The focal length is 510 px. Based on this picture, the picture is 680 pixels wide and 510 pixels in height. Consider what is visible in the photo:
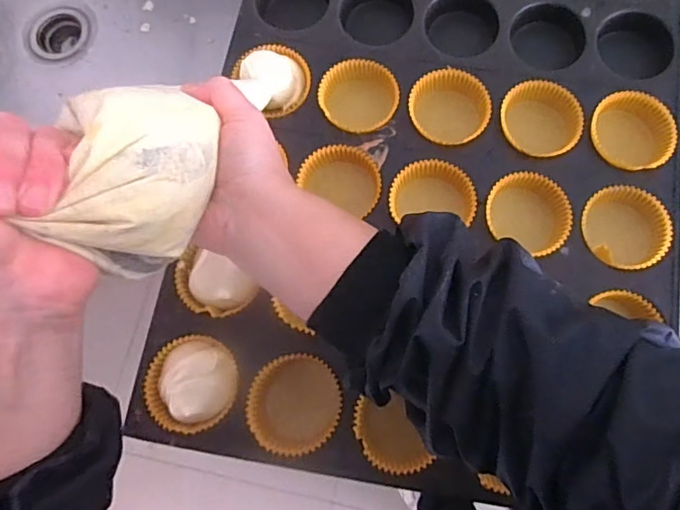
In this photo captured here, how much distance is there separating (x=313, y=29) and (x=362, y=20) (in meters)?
0.05

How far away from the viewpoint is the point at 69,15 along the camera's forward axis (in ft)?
3.50

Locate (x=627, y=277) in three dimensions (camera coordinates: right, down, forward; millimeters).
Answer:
(229, 17, 378)

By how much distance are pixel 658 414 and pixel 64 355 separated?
0.25 meters

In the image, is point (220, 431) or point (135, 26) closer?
point (220, 431)

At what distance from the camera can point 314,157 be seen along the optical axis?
41.8cm

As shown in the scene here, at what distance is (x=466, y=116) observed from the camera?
43.7 cm

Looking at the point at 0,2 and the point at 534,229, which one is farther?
the point at 0,2

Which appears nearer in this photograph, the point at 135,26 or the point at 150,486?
the point at 135,26

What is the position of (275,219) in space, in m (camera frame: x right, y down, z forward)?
(-0.033, -0.021, 0.289)

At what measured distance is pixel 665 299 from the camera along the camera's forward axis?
37.0 centimetres

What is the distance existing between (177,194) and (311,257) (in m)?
0.07

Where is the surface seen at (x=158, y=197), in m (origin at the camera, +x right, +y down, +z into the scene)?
(-0.081, -0.028, 0.244)

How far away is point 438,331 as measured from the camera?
232mm

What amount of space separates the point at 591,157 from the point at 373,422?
10.95 inches

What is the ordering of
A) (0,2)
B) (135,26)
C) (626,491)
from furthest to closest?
(0,2) → (135,26) → (626,491)

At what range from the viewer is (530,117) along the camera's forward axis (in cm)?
42.3

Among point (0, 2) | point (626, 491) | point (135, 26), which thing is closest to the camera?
point (626, 491)

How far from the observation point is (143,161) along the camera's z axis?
24.2cm

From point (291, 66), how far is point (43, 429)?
32.9cm

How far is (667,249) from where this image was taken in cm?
36.9

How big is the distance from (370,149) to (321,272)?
18.0 centimetres

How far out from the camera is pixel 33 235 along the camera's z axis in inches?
9.16
